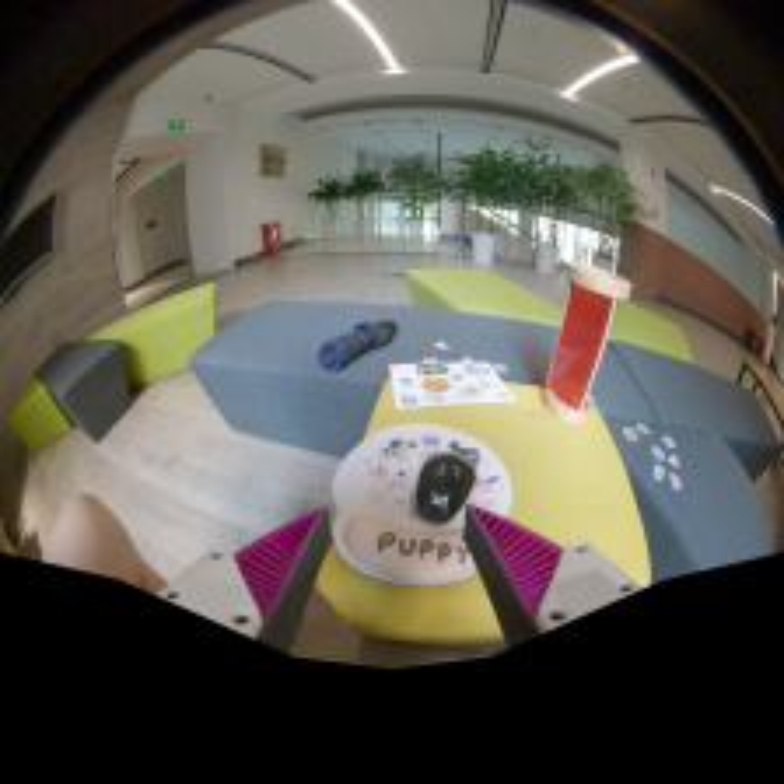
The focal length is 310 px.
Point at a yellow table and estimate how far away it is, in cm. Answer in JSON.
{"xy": [561, 474], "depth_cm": 37.4}
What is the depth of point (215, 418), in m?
1.124
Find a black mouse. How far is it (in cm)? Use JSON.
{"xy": [446, 488], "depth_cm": 31.7}
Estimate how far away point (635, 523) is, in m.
0.287
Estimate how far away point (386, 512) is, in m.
0.332
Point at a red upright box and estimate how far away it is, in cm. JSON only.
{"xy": [582, 341], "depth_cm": 40.5}
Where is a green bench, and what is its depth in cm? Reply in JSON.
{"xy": [141, 341], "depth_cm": 116.3}
